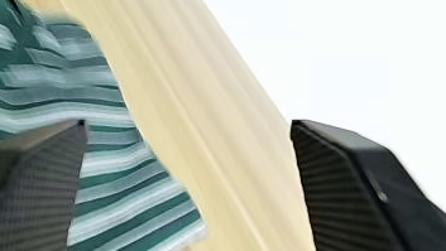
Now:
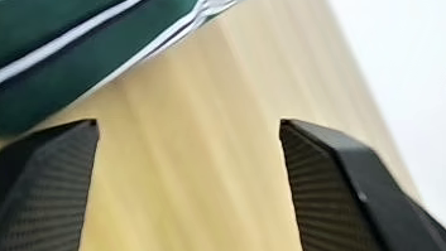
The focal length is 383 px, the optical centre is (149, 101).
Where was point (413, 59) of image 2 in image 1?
hidden
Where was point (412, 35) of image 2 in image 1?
hidden
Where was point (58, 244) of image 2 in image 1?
on the gripper
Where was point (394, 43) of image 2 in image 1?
hidden
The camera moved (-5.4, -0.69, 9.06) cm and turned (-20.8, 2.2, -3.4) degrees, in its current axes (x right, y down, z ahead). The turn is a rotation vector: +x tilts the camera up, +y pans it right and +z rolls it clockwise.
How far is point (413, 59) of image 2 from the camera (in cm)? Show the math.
Same point in image 1: hidden, so can't triangulate
Depth ≈ 55.0 cm
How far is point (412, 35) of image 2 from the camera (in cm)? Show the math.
Same point in image 1: hidden, so can't triangulate
Depth ≈ 54.4 cm
